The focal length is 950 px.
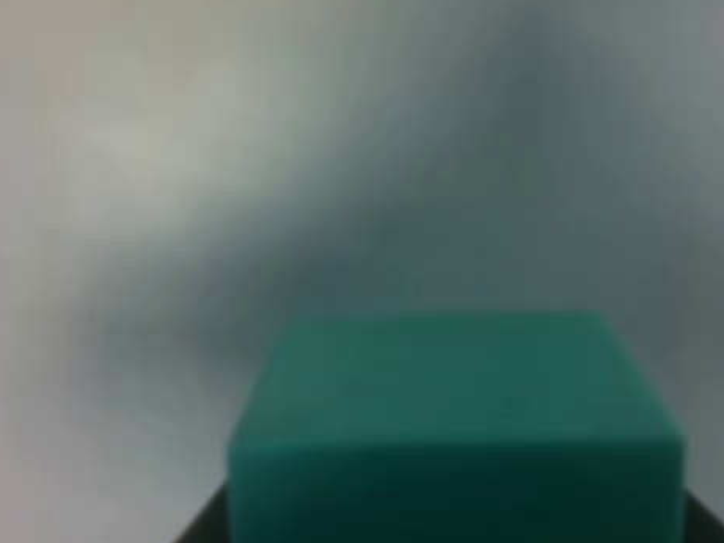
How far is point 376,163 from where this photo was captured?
17.1 centimetres

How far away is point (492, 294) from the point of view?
176 mm

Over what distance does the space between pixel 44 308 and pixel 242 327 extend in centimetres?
3.5

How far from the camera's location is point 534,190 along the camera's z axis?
0.172 meters

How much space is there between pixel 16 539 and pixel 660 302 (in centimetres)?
12.8

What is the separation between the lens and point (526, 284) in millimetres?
176

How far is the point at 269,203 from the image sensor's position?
0.172 meters

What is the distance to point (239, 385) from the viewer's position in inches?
7.00

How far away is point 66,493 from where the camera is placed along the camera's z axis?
181 millimetres

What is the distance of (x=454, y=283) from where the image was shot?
6.89 inches

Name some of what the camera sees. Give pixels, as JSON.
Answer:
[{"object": "loose teal-green cube", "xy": [454, 484]}]

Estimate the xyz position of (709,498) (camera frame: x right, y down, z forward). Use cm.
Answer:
(6.6, 4.3, 18.2)

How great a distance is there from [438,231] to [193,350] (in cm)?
5.0

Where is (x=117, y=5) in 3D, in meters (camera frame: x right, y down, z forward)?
(-0.042, -0.045, 0.166)

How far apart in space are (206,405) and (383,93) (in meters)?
0.066
